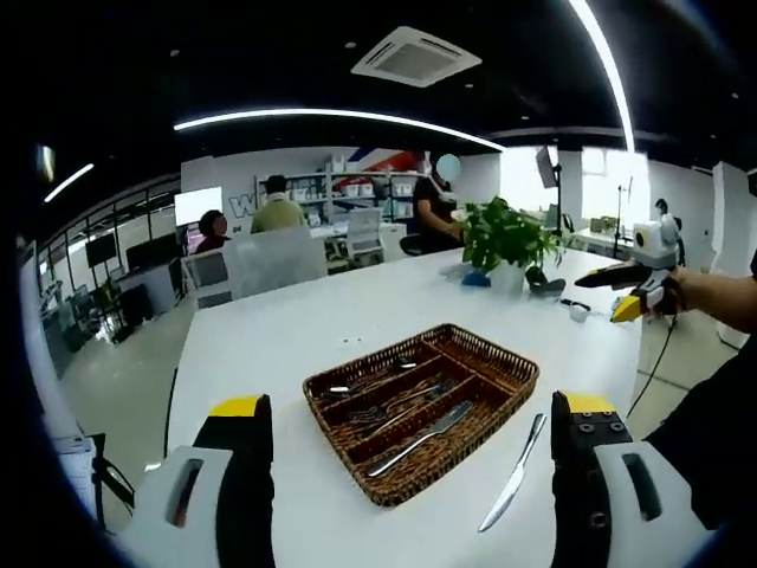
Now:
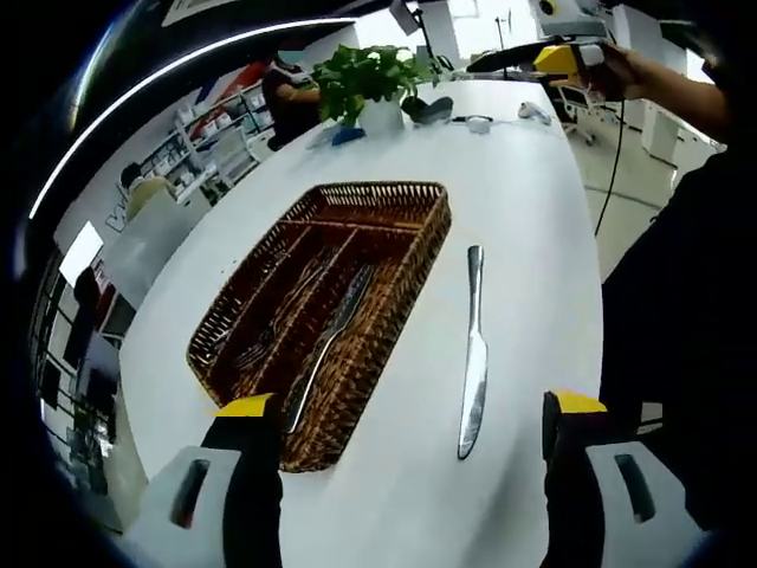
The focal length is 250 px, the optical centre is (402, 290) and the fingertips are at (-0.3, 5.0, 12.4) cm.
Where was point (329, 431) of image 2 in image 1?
[411, 485]
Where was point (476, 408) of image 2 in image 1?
[503, 507]
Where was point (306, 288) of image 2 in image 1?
[421, 396]
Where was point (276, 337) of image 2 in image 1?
[387, 416]
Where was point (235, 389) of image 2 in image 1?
[334, 430]
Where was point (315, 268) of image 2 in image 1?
[430, 384]
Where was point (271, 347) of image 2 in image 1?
[379, 419]
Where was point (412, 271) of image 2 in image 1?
[499, 417]
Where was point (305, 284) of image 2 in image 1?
[421, 393]
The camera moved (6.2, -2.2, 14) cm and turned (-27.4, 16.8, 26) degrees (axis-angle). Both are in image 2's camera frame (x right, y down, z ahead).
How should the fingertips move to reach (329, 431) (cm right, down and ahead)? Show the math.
Match in image 1: (411, 485)
Lens distortion: too large to triangulate
Depth ≈ 16.8 cm
Right of the camera ≈ -5.7 cm
Down from the camera ≈ 11.0 cm
Offset = (right, down, depth) - fingertips = (-5.7, 11.0, 16.8) - (-0.3, 5.0, 12.4) = (-5.4, 6.0, 4.4) cm
Would the fingertips close on that exact spot? no
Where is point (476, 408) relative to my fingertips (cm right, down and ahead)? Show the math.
Match in image 1: (503, 507)
Lens distortion: too large to triangulate
Depth ≈ 18.1 cm
Right of the camera ≈ 6.1 cm
Down from the camera ≈ 9.6 cm
Offset = (right, down, depth) - fingertips = (6.1, 9.6, 18.1) - (-0.3, 5.0, 12.4) = (6.4, 4.6, 5.7) cm
Would the fingertips close on that exact spot? no
